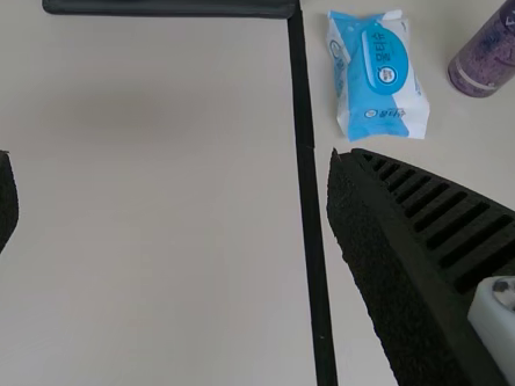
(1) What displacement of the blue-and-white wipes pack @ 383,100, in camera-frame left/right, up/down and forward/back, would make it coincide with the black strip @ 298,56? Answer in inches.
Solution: left 3, up 2 and forward 3
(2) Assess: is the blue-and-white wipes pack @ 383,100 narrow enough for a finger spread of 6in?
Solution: yep
